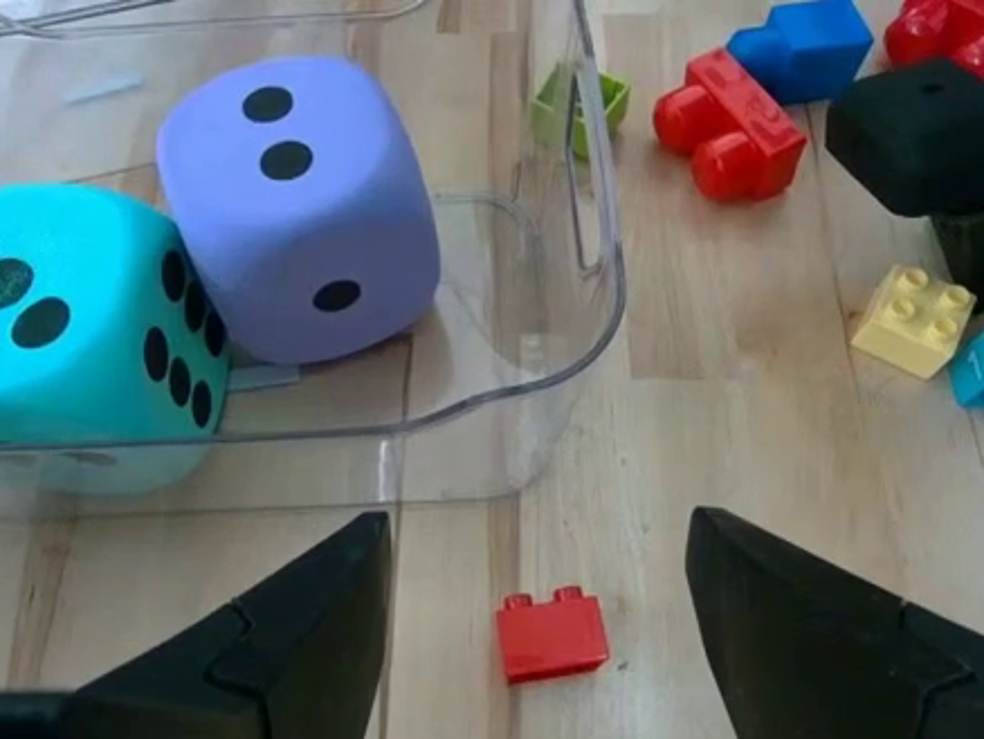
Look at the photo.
> Sweeping sideways from the photo's centre, which direction gets you to the purple die seen at [297, 207] before you hit the edge, right or left?
Left.
> On a slide of this picture viewed from its printed side, which way from the purple die seen at [297, 207] is the small red block seen at [551, 636], right or left?
Right.
> Which side of the teal die seen at [34, 338] do I nudge, right or left, so it ends up closer to the middle of the image?
Left.
> Before grasping, the arm should get the teal die seen at [34, 338] into the image centre. Should the camera yaw right or left?
Left.
